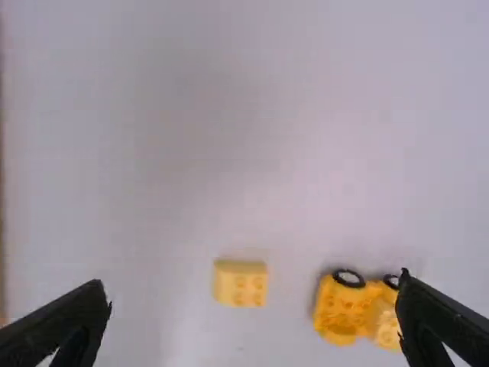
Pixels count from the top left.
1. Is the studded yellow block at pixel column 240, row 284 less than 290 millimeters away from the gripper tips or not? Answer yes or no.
yes
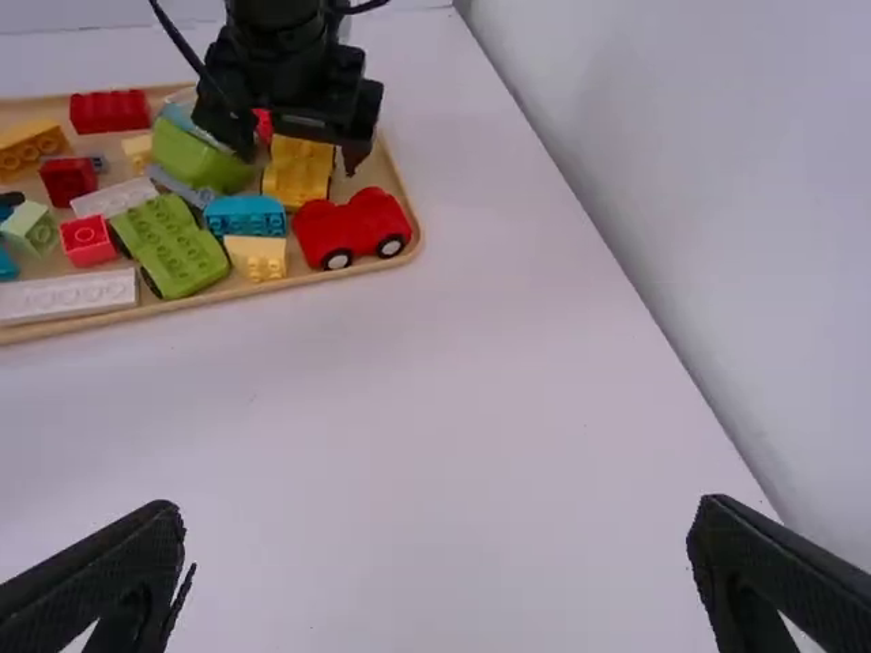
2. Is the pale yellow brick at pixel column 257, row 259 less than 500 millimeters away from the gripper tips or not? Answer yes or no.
yes
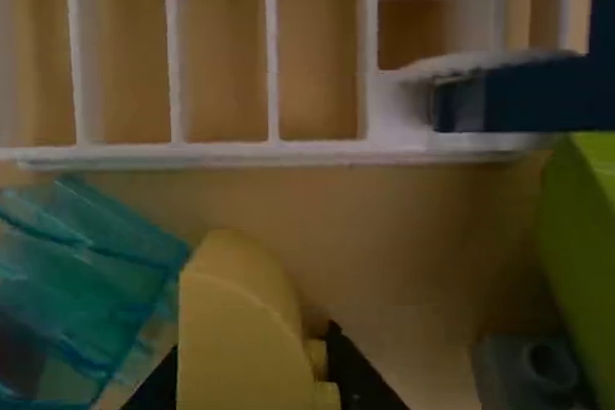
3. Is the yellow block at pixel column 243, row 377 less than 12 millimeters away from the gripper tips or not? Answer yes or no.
no
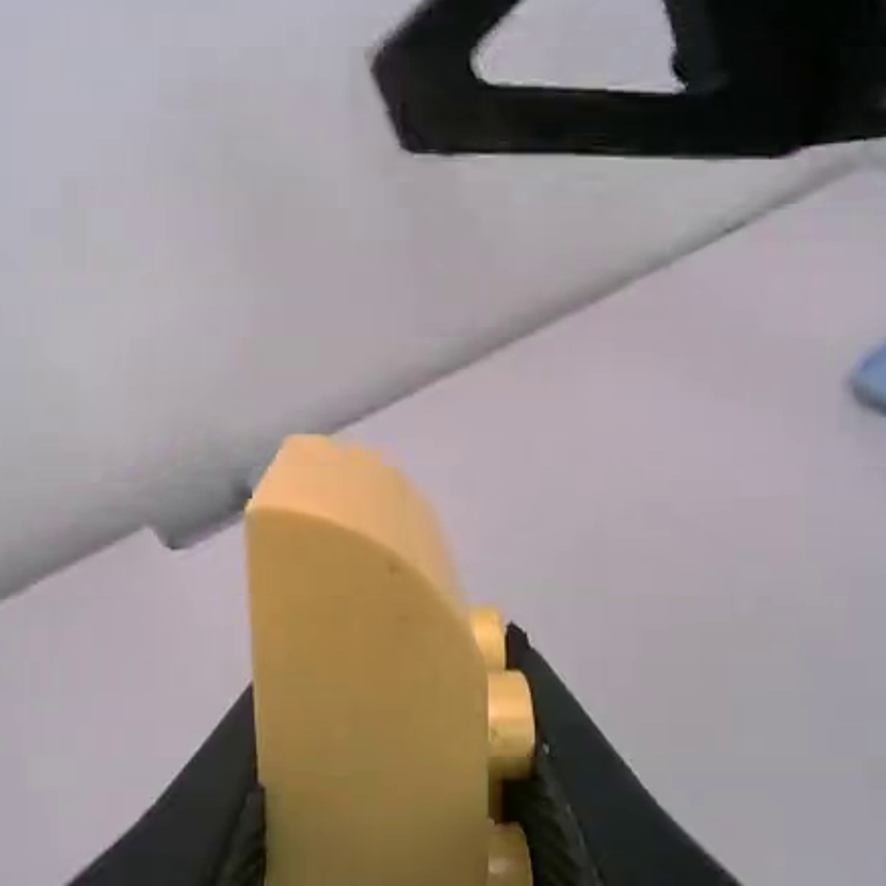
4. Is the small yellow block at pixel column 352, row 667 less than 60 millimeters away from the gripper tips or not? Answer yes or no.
yes
